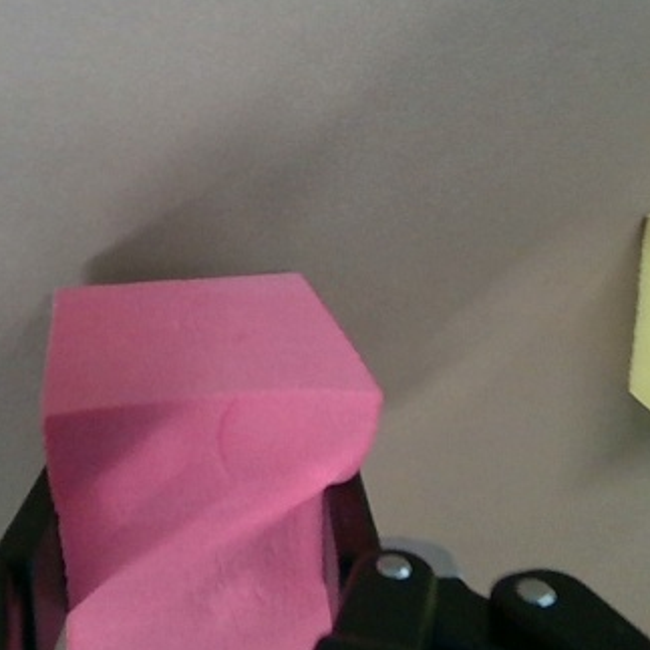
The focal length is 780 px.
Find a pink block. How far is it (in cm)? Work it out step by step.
Location: (204, 403)
Edges: (52, 493), (360, 461)
Apparent span = √((360 − 52)² + (493 − 461)²) = 310 px
True span ≈ 5.2 cm
Depth = focal length × true span / apparent span = 780 × 5.2 / 310 = 13.1 cm
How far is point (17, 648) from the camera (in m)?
0.101
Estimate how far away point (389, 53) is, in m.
0.190
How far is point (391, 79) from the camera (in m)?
0.192
